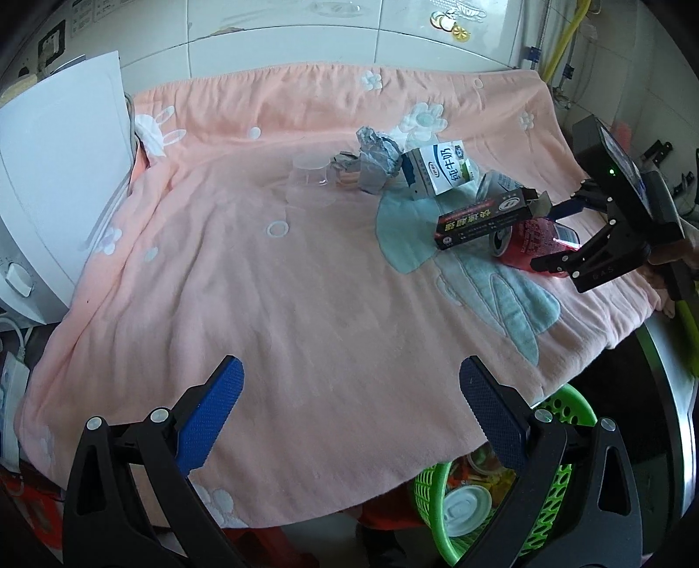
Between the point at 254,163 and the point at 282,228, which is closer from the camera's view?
the point at 282,228

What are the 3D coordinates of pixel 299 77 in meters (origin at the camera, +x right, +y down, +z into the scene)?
(-0.084, -0.331, 0.337)

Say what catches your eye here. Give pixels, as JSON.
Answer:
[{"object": "clear cup", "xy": [311, 171]}]

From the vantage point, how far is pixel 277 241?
0.26 metres

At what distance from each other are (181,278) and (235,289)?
0.06 meters

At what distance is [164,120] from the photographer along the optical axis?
0.996ft

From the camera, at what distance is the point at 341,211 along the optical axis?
302 millimetres

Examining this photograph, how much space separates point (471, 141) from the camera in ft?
1.57

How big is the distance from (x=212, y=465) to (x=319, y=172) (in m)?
0.29

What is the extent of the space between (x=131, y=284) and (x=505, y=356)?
364 millimetres

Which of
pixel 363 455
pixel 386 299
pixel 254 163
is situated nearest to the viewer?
pixel 363 455

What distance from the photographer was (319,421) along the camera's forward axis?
16.0 cm

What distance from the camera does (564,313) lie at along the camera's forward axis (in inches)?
9.18

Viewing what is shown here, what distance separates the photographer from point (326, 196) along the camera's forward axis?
0.32 metres

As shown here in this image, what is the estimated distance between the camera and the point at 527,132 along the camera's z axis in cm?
44.1

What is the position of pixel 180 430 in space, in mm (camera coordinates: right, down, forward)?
(-51, 44, 59)

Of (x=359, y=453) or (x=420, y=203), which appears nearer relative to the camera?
(x=359, y=453)

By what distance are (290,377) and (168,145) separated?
0.43 m
